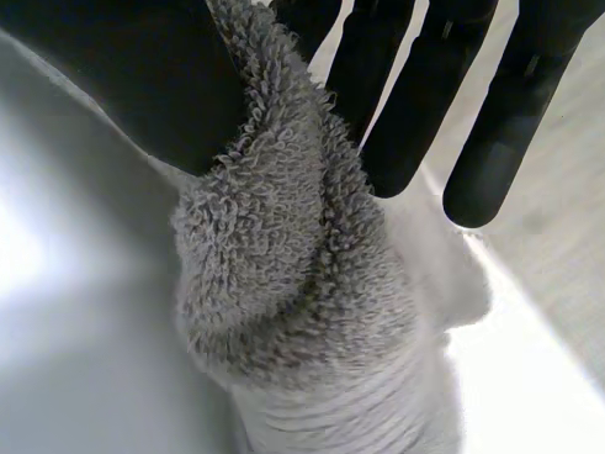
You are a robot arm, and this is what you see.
how far away is the point at (600, 194) from the camera in this shot
=> 52.6 centimeters
From the camera, how far is the point at (567, 274)?
=> 55.8 centimeters
Taking 20 centimeters as the threshold, is the point at (592, 58) beyond it from the camera?
=> Yes
Camera distance of the point at (504, 247)?
=> 59.0 centimeters
camera to the point at (502, 257) distance pls
=> 59.1 centimeters
